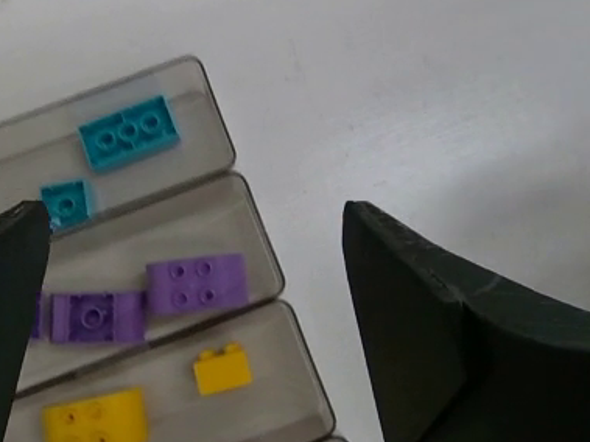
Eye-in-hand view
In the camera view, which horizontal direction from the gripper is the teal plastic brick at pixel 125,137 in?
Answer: Left
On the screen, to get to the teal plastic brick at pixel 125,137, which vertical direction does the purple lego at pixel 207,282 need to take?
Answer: Up
